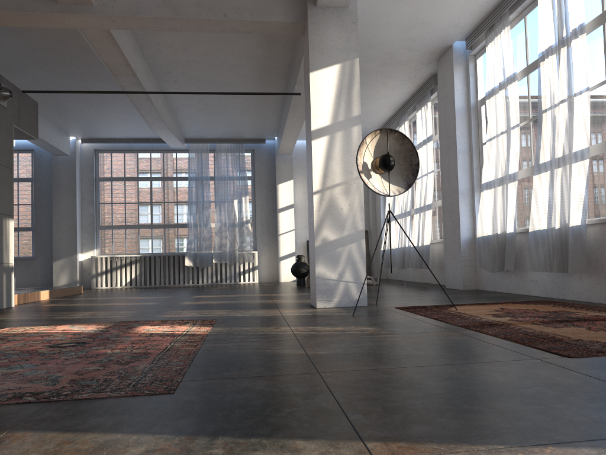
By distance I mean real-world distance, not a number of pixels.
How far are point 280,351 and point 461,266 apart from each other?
582 cm

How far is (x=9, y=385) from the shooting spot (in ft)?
7.68

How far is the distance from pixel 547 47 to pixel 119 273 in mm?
11501

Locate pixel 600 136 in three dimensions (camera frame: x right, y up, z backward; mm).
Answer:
(2904, 1078, -5523)

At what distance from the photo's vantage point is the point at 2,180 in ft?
24.6

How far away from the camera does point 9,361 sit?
298 cm

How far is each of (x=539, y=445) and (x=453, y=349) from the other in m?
1.53

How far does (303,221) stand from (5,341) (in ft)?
37.1

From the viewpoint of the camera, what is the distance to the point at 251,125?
13.1 metres

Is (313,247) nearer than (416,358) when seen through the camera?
No

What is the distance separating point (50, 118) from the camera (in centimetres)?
1195

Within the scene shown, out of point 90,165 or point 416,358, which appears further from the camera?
point 90,165

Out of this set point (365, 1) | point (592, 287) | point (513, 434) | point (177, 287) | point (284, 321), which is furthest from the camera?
point (177, 287)

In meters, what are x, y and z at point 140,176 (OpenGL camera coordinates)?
(-5.04, 1.69, -14.29)

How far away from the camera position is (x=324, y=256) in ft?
19.5

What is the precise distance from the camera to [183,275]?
46.1ft

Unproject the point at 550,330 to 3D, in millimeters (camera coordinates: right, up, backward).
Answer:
(1517, -620, -3537)

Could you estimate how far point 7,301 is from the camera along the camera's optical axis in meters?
7.56

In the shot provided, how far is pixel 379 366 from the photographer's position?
256cm

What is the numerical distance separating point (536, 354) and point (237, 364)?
1562 millimetres

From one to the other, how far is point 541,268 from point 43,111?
10.6 m

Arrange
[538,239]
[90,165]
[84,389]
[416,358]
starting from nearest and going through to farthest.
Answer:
[84,389] < [416,358] < [538,239] < [90,165]

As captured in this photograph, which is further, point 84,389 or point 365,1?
point 365,1
